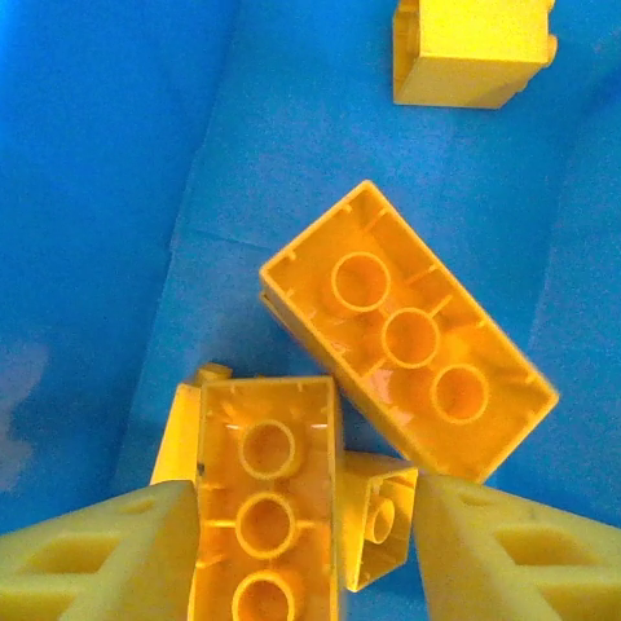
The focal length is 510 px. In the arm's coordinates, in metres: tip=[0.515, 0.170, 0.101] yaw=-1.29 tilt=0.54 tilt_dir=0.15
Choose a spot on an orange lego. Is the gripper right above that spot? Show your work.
Orange lego: at (269, 436)
Where the gripper would land: (300, 475)
Gap right in the picture ≈ -0.007 m
Gap up in the picture ≈ 0.008 m
Picture right, in the arm's axes = (cos(yaw), sin(yaw)) = (cos(-1.29), sin(-1.29)) = (0.277, -0.961)
Picture up, in the arm's axes = (-sin(yaw), cos(yaw)) = (0.961, 0.277)
Move = gap right · picture right + gap up · picture up = -0.007 · (0.277, -0.961) + 0.008 · (0.961, 0.277) = (0.006, 0.009) m
Goal = tip + move = (0.515, 0.170) + (0.006, 0.009) = (0.521, 0.179) m
Distance to move = √(0.006² + 0.009²) = 0.011 m
Lined up (within 0.02 m)? 0.011 < 0.02, so yes
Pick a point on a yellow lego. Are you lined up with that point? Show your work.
Yellow lego: at (462, 52)
Where the gripper would land: (300, 475)
Gap right in the picture ≈ 0.050 m
Gap up in the picture ≈ 0.113 m
Picture right, in the arm's axes = (cos(yaw), sin(yaw)) = (cos(-1.29), sin(-1.29)) = (0.277, -0.961)
Picture up, in the arm's axes = (-sin(yaw), cos(yaw)) = (0.961, 0.277)
Move = gap right · picture right + gap up · picture up = 0.050 · (0.277, -0.961) + 0.113 · (0.961, 0.277) = (0.122, -0.017) m
Goal = tip + move = (0.515, 0.170) + (0.122, -0.017) = (0.637, 0.153) m
Distance to move = √(0.122² + (-0.017)²) = 0.123 m
Lined up (within 0.02 m)? 0.123 ≥ 0.02, so no
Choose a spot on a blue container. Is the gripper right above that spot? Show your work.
Blue container: at (102, 162)
Where the gripper would land: (300, 475)
Gap right in the picture ≈ -0.037 m
Gap up in the picture ≈ 0.064 m
Picture right, in the arm's axes = (cos(yaw), sin(yaw)) = (cos(-1.29), sin(-1.29)) = (0.277, -0.961)
Picture up, in the arm's axes = (-sin(yaw), cos(yaw)) = (0.961, 0.277)
Move = gap right · picture right + gap up · picture up = -0.037 · (0.277, -0.961) + 0.064 · (0.961, 0.277) = (0.051, 0.053) m
Goal = tip + move = (0.515, 0.170) + (0.051, 0.053) = (0.566, 0.223) m
Distance to move = √(0.051² + 0.053²) = 0.074 m
Lined up (within 0.02 m)? 0.074 ≥ 0.02, so no
